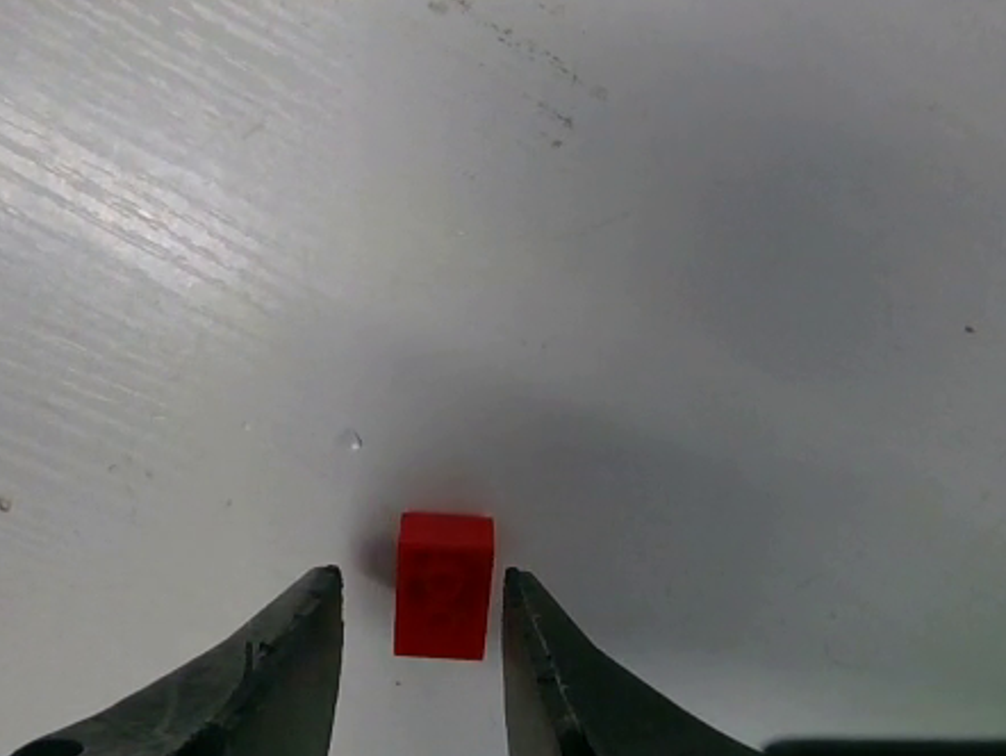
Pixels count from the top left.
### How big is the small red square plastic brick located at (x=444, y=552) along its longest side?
1.0 inches

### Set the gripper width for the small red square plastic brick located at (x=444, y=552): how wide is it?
0.6 inches

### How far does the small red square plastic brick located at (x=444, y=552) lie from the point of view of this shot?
5.9 inches

